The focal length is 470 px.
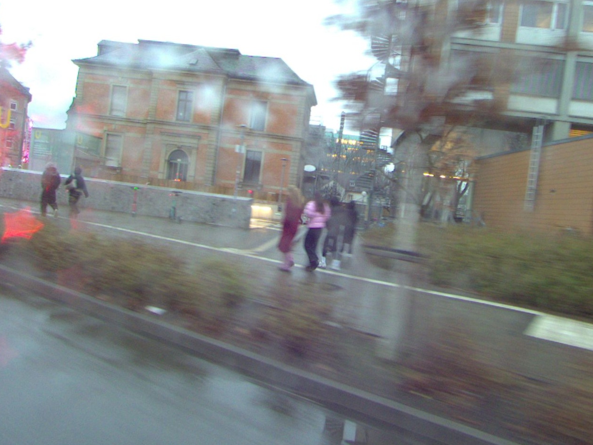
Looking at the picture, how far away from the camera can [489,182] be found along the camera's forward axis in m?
25.6

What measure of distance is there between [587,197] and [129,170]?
3438cm

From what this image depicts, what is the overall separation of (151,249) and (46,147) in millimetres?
28568

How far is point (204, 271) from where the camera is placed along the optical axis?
22.0 ft

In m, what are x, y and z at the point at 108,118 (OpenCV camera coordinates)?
(-16.07, -8.58, 40.15)

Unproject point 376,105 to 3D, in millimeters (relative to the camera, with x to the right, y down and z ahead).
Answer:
(826, -1157, 4785)

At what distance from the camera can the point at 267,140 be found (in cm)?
3903

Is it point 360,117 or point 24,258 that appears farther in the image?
point 24,258

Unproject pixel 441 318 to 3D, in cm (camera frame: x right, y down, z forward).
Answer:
(223, 141, 716)

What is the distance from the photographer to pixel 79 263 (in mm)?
6597

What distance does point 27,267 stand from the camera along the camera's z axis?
7.36 meters

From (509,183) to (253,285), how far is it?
20.3 metres

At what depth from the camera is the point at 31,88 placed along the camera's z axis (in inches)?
448

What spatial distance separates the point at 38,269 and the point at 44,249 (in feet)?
1.05

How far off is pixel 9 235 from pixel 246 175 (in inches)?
1263

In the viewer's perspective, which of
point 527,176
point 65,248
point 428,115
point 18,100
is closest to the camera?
point 428,115

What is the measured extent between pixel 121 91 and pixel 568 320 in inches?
1575

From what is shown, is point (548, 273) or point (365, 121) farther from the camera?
point (548, 273)

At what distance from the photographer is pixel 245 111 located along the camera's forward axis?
1543 inches

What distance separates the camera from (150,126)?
129 ft

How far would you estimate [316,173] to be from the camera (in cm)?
5888

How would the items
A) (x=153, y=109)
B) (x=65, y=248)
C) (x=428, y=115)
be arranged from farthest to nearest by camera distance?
(x=153, y=109) > (x=65, y=248) > (x=428, y=115)

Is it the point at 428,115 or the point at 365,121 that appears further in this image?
the point at 365,121
